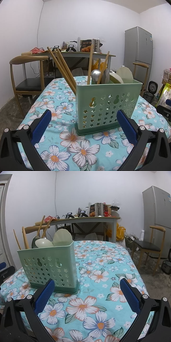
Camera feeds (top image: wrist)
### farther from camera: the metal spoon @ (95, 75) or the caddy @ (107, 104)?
The metal spoon.

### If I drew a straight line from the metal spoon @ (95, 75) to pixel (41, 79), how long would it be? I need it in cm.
55.5 cm.

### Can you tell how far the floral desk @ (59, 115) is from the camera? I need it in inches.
9.9 in.

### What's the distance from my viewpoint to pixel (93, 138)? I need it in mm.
177 mm.

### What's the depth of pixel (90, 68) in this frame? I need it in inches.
8.6 in.

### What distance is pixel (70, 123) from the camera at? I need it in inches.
8.9 in.

